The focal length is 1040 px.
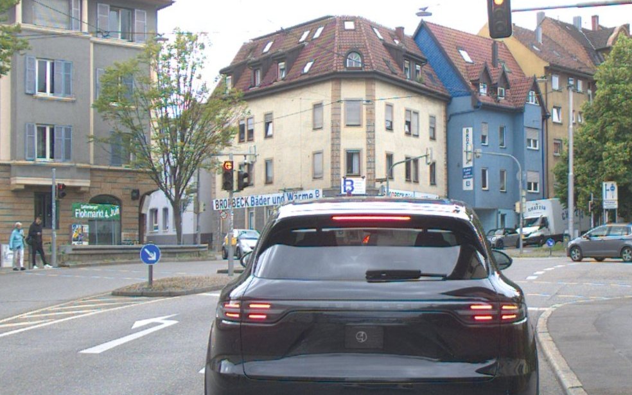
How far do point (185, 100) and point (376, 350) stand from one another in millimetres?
46819

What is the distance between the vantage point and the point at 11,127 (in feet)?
176

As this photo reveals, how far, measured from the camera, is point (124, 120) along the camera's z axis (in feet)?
172

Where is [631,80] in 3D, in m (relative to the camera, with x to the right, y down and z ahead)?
(19.87, -7.02, 64.84)

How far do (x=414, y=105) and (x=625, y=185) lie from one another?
17011mm

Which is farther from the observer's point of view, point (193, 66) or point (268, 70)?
point (268, 70)

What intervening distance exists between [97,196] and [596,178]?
30.3 metres

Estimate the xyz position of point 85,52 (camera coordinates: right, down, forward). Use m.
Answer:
(-12.16, -7.25, 55.43)

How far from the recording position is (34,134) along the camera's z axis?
2104 inches

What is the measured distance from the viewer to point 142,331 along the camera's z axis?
1436 cm

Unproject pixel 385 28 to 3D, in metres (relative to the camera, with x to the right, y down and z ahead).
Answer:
(5.13, -11.95, 77.08)

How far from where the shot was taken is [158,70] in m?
58.8

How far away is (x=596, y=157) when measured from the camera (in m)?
64.8

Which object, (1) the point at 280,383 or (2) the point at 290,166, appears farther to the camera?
(2) the point at 290,166

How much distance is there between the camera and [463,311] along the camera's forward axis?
18.0 feet

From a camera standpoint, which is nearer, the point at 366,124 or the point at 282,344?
the point at 282,344

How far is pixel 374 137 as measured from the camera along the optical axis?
2734 inches

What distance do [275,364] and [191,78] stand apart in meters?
46.0

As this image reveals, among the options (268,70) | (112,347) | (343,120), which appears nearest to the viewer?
(112,347)

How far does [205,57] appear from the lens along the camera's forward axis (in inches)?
2014

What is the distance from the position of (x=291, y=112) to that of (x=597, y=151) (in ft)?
70.6

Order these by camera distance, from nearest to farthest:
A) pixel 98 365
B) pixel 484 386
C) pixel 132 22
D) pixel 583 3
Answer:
pixel 484 386 → pixel 98 365 → pixel 583 3 → pixel 132 22

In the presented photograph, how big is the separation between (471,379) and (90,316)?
11606 mm
